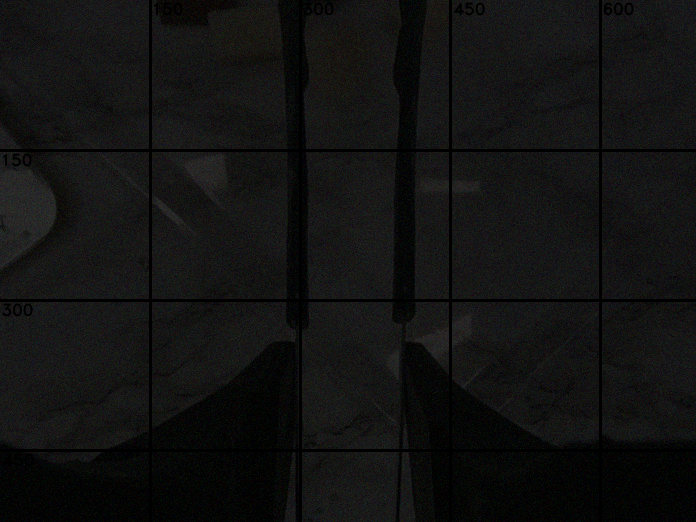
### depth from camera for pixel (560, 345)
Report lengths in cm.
28.9

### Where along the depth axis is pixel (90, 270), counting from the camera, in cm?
27.3

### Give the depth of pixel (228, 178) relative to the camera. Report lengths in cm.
27.2

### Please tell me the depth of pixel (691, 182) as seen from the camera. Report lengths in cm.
28.3

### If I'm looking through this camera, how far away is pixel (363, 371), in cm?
28.5

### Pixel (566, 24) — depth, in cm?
27.2

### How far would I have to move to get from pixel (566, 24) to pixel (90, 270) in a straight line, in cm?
27.9

